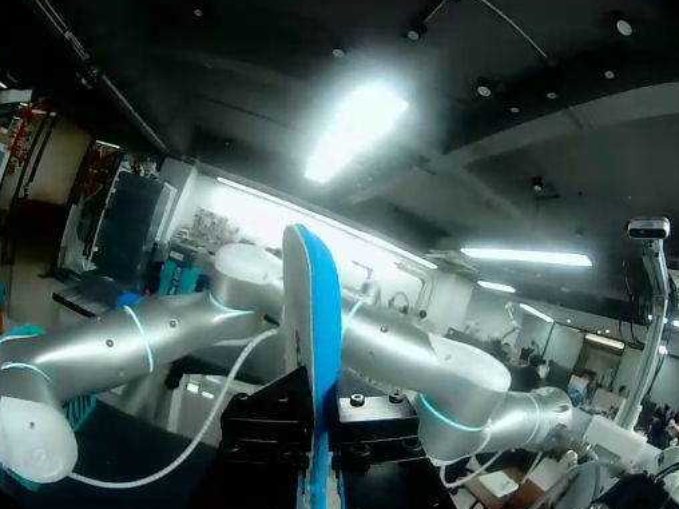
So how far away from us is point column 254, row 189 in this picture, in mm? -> 5362
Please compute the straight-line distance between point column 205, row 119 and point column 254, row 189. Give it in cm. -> 181.4
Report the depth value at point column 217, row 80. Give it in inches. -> 110.5
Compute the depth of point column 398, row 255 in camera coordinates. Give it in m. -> 6.060
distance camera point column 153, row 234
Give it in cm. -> 160.9
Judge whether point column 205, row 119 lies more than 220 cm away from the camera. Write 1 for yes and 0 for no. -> 1
